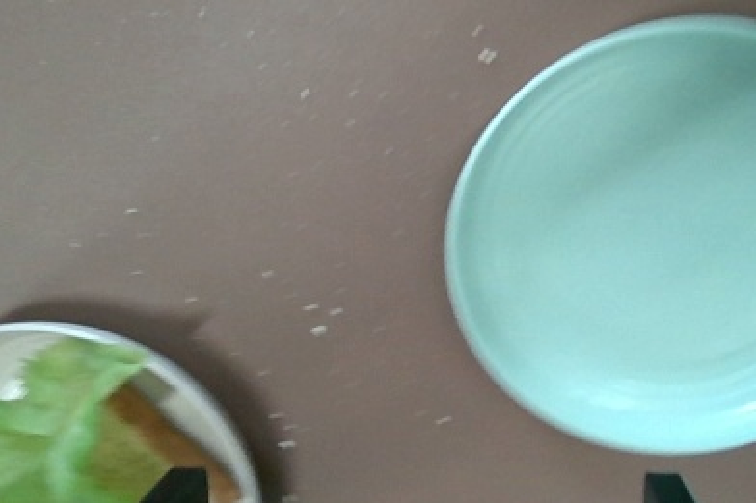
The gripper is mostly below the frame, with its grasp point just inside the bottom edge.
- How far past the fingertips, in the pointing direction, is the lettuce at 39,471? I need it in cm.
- 22.6 cm
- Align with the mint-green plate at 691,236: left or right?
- Right
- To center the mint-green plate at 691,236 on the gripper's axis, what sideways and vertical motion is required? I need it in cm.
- Right: 10.5 cm; up: 3.2 cm
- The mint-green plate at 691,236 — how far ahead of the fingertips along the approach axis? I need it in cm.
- 17.3 cm
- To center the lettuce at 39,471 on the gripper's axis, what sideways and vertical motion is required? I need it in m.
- Left: 0.226 m; down: 0.103 m
